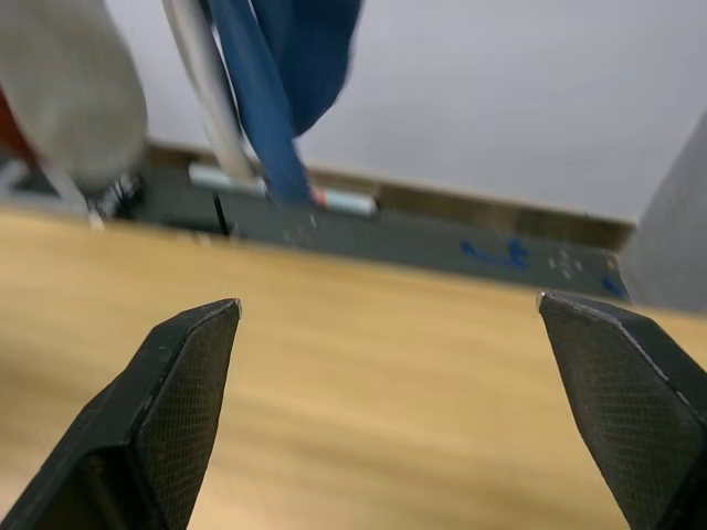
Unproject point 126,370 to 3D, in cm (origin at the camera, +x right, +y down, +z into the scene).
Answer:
(-3.5, 1.7, 6.6)

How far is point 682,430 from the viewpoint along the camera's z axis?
0.193 feet

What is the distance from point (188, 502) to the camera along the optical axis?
71 mm

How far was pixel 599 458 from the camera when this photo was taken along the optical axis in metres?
0.08

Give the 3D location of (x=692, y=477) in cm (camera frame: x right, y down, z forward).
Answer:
(4.6, 2.9, 5.8)

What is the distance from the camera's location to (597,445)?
79 millimetres

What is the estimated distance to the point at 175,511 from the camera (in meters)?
0.07

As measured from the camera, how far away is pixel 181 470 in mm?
68

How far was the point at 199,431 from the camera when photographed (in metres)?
0.08

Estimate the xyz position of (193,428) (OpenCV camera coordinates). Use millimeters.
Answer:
(-27, 29, 74)

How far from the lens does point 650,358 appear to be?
6.5 cm

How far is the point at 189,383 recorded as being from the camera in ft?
0.24
